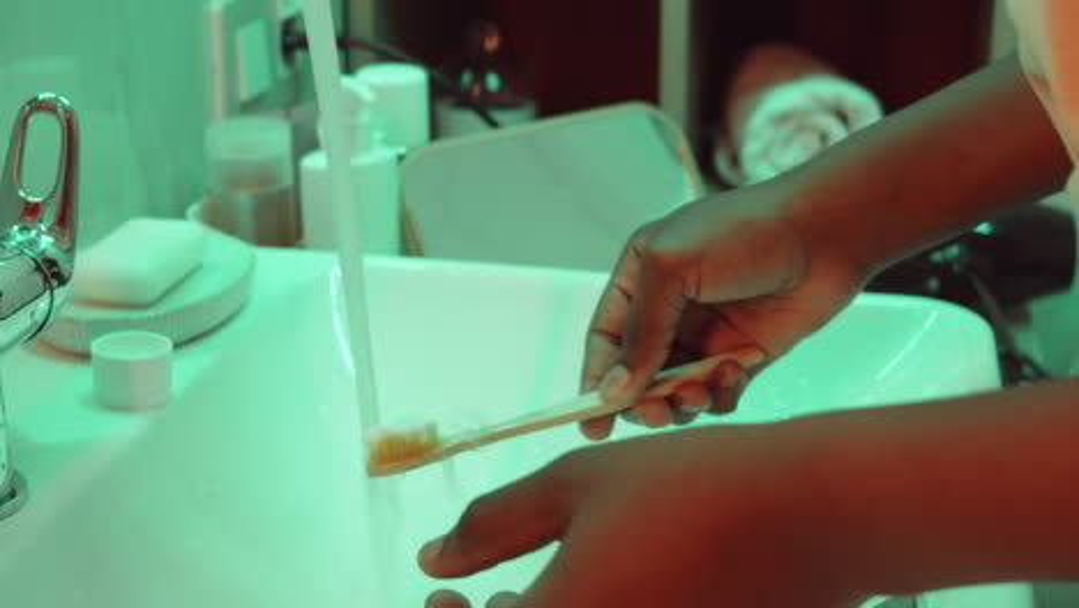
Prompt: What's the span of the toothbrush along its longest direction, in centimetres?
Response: 20

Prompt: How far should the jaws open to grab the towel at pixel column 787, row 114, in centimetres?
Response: 11

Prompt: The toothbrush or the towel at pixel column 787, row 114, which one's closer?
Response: toothbrush

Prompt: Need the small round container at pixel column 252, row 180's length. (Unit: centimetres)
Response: 8

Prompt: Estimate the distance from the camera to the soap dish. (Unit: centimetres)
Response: 129

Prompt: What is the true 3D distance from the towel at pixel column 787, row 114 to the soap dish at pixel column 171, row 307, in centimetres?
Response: 57

